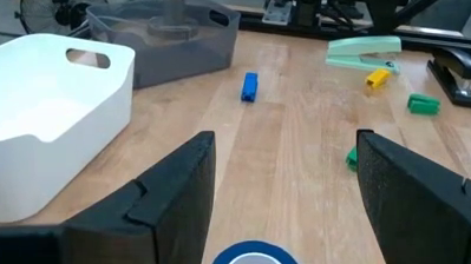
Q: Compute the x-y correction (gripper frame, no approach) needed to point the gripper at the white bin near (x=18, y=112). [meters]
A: 0.265 meters to the left and 0.124 meters down.
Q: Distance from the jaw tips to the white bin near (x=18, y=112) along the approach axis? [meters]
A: Approximately 0.281 meters.
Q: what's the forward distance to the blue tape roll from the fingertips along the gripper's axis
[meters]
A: Approximately 0.099 meters.
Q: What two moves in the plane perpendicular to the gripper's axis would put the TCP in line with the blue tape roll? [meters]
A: 0.004 meters to the left and 0.143 meters down.
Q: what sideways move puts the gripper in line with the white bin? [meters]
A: 0.265 meters to the left.
